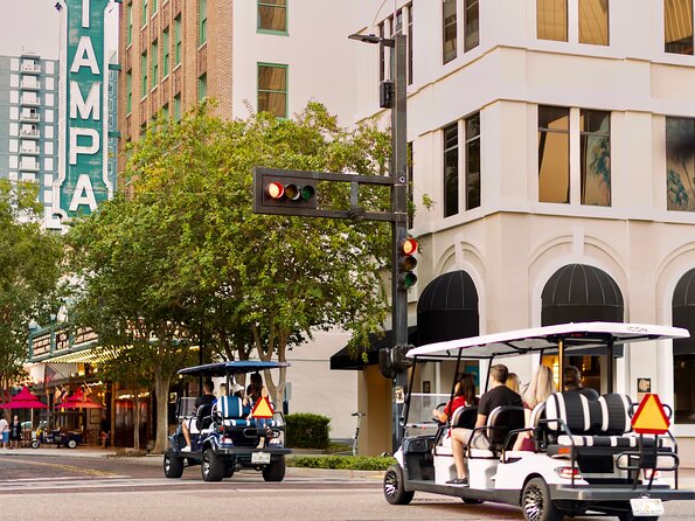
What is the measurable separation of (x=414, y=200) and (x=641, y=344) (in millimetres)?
7480

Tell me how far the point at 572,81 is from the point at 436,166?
432cm

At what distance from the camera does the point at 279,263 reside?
30.0 meters

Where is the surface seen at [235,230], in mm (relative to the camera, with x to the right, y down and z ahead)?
(-2636, -700, 29096)

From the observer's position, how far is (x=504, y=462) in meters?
13.6

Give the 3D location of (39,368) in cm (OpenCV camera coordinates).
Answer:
(-1757, 616, 7052)

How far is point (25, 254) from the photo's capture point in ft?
165

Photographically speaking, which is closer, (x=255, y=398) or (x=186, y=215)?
(x=255, y=398)

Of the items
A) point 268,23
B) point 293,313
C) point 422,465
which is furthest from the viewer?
point 268,23

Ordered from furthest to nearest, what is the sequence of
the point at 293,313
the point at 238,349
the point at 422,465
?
the point at 238,349
the point at 293,313
the point at 422,465

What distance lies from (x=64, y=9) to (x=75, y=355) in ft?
53.4

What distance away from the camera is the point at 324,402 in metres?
44.7

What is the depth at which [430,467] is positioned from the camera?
1544cm

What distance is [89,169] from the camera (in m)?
57.4

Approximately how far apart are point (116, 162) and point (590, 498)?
192ft

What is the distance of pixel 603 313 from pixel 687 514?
14121 millimetres

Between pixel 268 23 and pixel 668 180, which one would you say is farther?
pixel 268 23

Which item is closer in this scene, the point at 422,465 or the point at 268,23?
the point at 422,465

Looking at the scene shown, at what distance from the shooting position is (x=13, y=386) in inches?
2789

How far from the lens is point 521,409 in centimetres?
1371

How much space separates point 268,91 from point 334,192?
1628cm

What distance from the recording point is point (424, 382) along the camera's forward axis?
32373mm

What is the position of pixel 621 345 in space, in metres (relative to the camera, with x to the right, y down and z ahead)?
(3.40, 1.05, 15.33)
